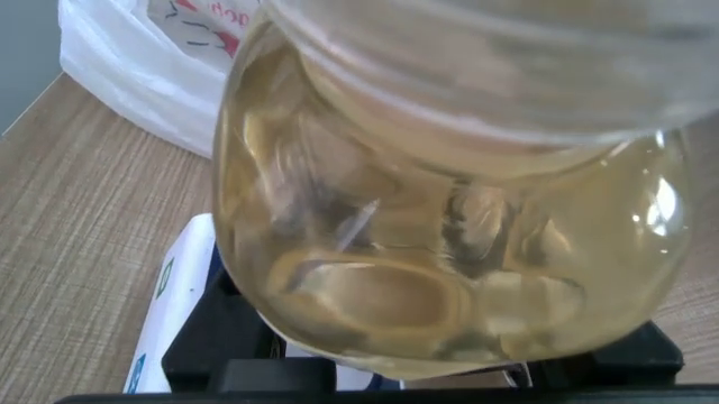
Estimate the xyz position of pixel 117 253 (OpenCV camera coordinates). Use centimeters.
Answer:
(-13.0, 2.9, 19.7)

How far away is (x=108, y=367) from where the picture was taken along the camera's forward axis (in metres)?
0.168

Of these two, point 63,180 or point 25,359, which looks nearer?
point 25,359

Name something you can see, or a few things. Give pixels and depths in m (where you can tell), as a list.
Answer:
- bag [134, 67]: 0.214 m
- bottle [451, 225]
- scanner [180, 303]: 0.147 m

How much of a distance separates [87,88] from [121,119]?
28 millimetres

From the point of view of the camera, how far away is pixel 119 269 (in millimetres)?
193

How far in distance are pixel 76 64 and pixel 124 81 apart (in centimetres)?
3.7

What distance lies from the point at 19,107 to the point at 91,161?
5.0 cm

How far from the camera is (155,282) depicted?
199 millimetres

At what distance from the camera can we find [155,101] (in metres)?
0.225

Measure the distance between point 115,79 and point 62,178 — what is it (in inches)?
2.68

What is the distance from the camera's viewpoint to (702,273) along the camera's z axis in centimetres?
30.4

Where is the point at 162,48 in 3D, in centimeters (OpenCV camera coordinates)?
(-10.8, -8.3, 20.1)

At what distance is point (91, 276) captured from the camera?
0.604 ft

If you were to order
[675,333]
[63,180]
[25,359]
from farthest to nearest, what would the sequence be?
[675,333] → [63,180] → [25,359]

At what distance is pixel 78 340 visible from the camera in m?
0.167

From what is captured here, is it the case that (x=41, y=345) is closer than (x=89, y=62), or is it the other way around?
(x=41, y=345)

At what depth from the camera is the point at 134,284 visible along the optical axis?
0.633ft
